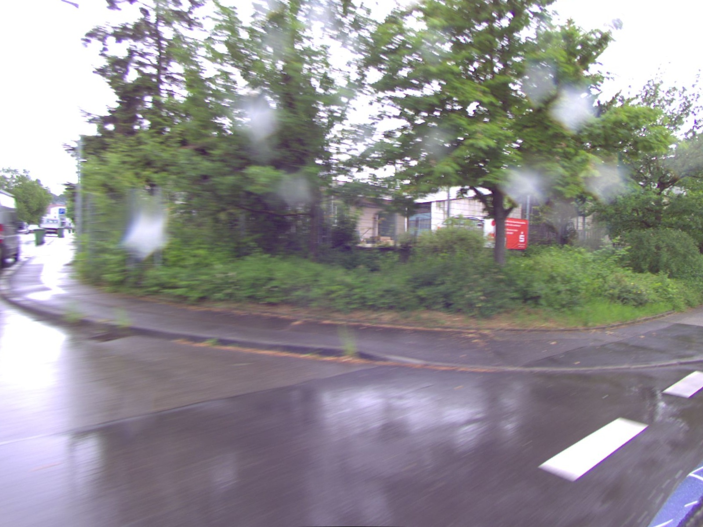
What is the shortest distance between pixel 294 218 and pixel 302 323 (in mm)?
5124

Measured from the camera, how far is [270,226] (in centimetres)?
1124

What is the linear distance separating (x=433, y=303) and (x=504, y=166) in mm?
2800

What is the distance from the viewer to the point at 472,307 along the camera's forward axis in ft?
27.3

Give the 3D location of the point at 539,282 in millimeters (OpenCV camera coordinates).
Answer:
(4276, 407, 9919)

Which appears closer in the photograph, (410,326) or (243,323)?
(243,323)

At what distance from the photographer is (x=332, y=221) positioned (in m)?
12.4

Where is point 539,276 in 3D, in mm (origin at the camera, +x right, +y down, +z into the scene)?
(4199, 270, 9708)

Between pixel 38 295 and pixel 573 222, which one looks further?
pixel 573 222

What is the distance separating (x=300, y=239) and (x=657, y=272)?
1156cm

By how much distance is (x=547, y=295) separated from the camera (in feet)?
33.0

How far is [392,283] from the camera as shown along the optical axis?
29.3ft

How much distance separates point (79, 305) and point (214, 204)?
3193mm

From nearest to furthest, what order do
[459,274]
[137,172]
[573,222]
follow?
[459,274] < [137,172] < [573,222]

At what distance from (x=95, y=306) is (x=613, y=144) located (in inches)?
421

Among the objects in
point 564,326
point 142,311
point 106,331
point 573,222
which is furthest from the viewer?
point 573,222

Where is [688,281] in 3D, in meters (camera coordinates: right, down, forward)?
(11.28, 0.58, 14.58)

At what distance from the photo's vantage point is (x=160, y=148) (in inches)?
317

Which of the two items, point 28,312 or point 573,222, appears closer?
point 28,312

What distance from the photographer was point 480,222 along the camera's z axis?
638 inches

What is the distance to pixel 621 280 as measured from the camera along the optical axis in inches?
454

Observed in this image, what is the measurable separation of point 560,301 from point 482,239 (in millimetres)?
3748

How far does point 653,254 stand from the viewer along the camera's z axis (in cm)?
1477
